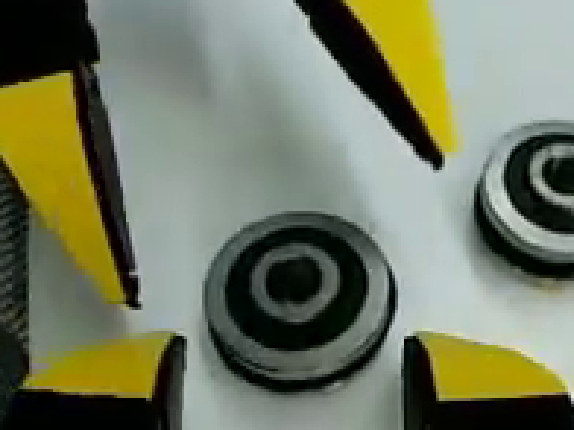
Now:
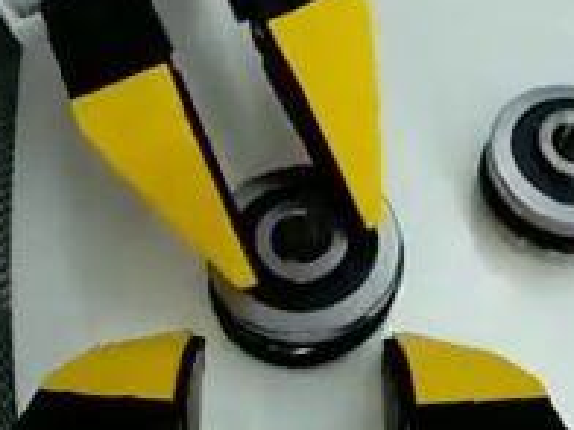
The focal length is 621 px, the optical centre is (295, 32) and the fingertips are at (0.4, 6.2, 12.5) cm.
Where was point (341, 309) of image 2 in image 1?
[333, 347]
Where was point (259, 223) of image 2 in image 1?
[254, 267]
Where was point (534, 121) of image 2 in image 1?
[525, 156]
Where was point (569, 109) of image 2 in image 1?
[558, 143]
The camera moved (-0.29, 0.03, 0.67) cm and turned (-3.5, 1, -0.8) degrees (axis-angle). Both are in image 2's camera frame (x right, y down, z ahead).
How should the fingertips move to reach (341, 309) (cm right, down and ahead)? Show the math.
In image 1: (333, 347)
Lens distortion: too large to triangulate
Estimated depth ≈ 11.6 cm
Right of the camera ≈ 0.9 cm
Down from the camera ≈ 5.6 cm
Offset = (right, down, depth) - fingertips = (0.9, 5.6, 11.6) - (0.4, 6.2, 12.5) = (0.5, -0.6, -0.9) cm
Would closing now pinch that exact spot? yes
